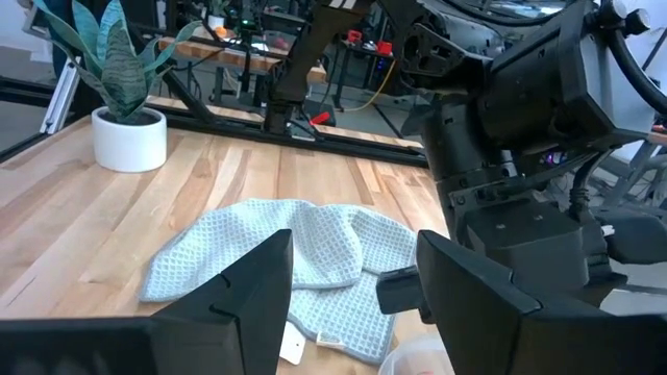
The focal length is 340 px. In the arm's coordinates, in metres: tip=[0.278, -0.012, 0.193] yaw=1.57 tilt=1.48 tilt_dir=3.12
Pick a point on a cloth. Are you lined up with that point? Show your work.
Cloth: pixel (352, 245)
Spot straight below the gripper: below the image
Error right in the image ≈ 0.054 m
Error up in the image ≈ 0.256 m
Image right, in the arm's axes = (cos(yaw), sin(yaw)) = (cos(1.57), sin(1.57)) = (0.001, 1.000)
Image up, in the arm's axes = (-sin(yaw), cos(yaw)) = (-1.000, 0.001)
Move = error right × image right + error up × image up = 0.054 × (0.001, 1.000) + 0.256 × (-1.000, 0.001) = (-0.256, 0.054) m
Goal = tip + move = (0.278, -0.012) + (-0.256, 0.054) = (0.022, 0.042) m
Distance to move = √((-0.256)² + 0.054²) = 0.262 m
Lined up (within 0.02 m)? 0.262 ≥ 0.02, so no
